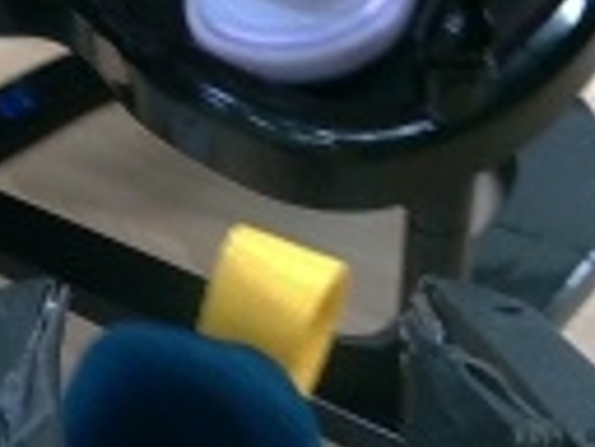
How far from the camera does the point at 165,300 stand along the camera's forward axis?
0.32m

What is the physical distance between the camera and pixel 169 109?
243 mm

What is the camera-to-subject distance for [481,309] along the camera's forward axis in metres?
0.10

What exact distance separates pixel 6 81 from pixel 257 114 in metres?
0.26

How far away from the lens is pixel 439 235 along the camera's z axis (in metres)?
0.24

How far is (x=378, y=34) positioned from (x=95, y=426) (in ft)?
0.36

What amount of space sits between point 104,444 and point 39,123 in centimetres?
28.4

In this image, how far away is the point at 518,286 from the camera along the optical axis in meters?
0.33

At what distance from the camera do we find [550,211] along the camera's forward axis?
36.0 cm

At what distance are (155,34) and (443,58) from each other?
0.08 metres

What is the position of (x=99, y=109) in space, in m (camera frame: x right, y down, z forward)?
(-0.090, -0.051, 0.452)

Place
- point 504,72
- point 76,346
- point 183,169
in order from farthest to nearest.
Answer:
point 183,169 > point 76,346 > point 504,72

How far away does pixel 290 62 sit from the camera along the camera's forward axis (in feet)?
0.75

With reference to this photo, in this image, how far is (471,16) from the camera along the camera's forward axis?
0.21 m

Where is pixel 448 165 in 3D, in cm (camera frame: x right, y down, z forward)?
(3.1, -1.2, 22.3)

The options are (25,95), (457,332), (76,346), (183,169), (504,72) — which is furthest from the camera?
(25,95)

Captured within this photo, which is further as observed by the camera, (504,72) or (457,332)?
(504,72)

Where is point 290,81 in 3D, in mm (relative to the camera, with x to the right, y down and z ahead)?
(-2, -32, 233)

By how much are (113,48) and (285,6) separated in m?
0.05

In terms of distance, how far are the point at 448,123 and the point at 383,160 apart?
0.050 feet

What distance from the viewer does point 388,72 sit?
0.23 m

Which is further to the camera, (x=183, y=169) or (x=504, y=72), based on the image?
(x=183, y=169)

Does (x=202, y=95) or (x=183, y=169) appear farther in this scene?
(x=183, y=169)
